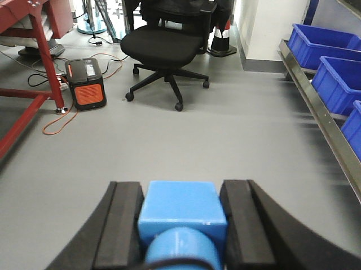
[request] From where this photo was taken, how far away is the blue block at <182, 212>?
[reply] 0.1 m, roughly.
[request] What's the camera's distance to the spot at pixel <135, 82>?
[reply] Somewhere near 2.2 m.
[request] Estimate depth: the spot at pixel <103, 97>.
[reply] The depth is 1.9 m.
